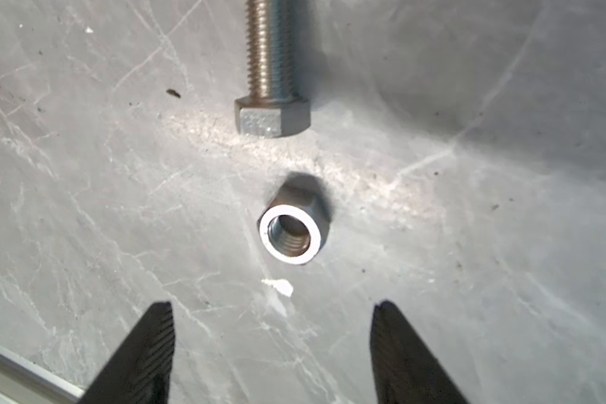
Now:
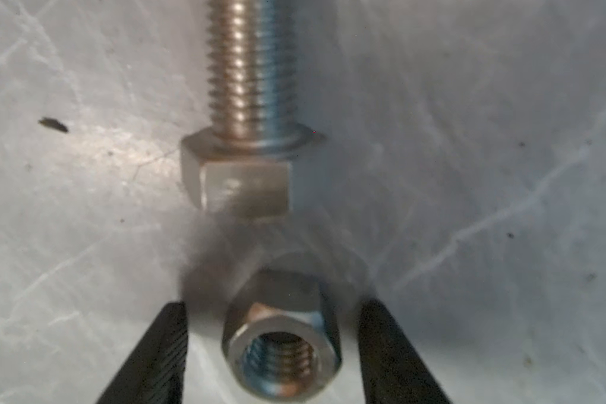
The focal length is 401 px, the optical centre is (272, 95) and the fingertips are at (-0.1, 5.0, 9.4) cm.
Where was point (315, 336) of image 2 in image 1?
[309, 220]
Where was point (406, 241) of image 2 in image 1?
[370, 173]
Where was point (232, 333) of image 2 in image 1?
[263, 217]
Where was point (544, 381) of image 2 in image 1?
[472, 282]
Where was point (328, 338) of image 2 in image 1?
[317, 223]
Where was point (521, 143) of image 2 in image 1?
[437, 113]
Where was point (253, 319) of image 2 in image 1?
[275, 208]
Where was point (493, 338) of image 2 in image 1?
[433, 246]
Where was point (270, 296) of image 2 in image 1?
[286, 198]
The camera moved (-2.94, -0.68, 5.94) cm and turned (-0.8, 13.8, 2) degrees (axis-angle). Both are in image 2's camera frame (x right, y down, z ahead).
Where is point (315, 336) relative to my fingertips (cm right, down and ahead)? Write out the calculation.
Match in image 1: (309, 220)
Lens distortion: small
Corrected for the turn = (309, 220) rotated by (0.8, -13.8, -2) degrees = (216, 215)
Parallax in y = 215 - 336 = -121 px
Pixels from centre = 215 - 95 = 120 px
Depth = (focal length × move down - pixels from centre × move ahead) / parallax = (401 × (-0.68) - 120 × 5.94) / (-121) = (-272.68 - 712.8) / (-121) = -985.48 / (-121) = 8.1 cm
Right of the camera ≈ 0.9 cm
Down from the camera ≈ 4.6 cm
Offset = (right, down, depth) - fingertips = (0.9, 4.6, 8.1) - (-0.1, 5.0, 9.4) = (1.0, -0.4, -1.3) cm
Between the fingers? yes
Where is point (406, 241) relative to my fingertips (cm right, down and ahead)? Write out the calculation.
Match in image 1: (370, 173)
Lens distortion: small
Corrected for the turn = (370, 173) rotated by (0.8, -13.8, -2) degrees = (274, 163)
Parallax in x = 274 - 406 = -132 px
Pixels from centre = 274 - 272 = 2 px
Depth = (focal length × move right - pixels from centre × move ahead) / parallax = (401 × (-2.94) - 2 × 5.94) / (-132) = (-1178.94 - 11.88) / (-132) = -1190.82 / (-132) = 9.0 cm
Right of the camera ≈ 3.0 cm
Down from the camera ≈ 3.1 cm
Offset = (right, down, depth) - fingertips = (3.0, 3.1, 9.0) - (-0.1, 5.0, 9.4) = (3.1, -1.9, -0.4) cm
Between the fingers? no
